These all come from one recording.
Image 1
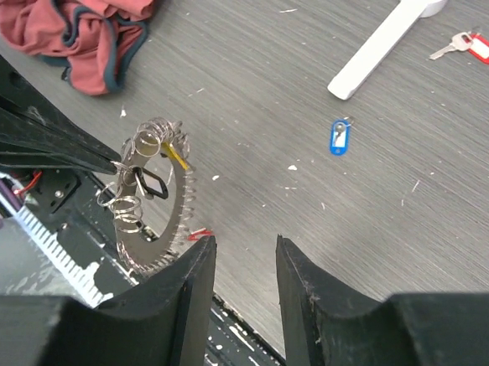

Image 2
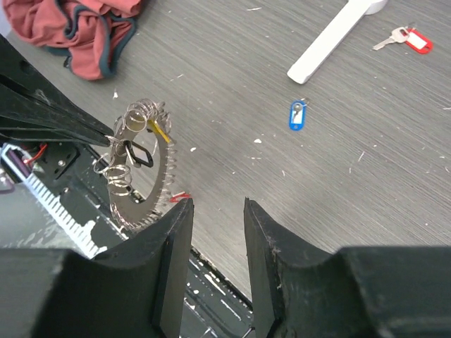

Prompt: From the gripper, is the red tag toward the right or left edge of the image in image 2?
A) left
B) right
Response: B

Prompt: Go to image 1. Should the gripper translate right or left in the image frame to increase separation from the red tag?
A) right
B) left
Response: B

